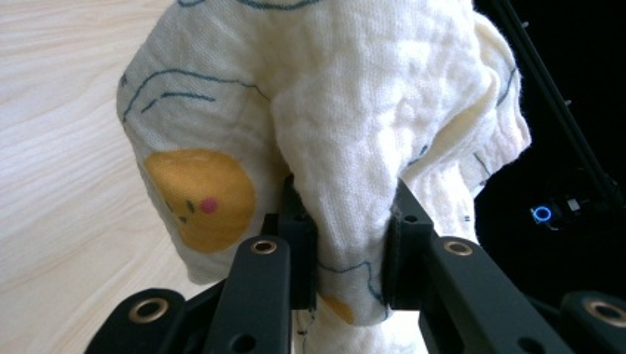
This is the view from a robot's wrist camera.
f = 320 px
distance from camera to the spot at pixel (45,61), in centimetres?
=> Around 26.1 cm
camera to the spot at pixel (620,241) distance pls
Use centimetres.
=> Around 112.7 cm
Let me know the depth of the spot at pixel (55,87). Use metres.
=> Around 0.257 m
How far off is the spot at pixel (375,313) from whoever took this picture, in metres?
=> Around 0.084 m
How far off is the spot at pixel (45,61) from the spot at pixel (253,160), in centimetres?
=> Around 27.8 cm
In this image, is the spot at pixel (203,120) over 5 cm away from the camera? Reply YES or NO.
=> YES
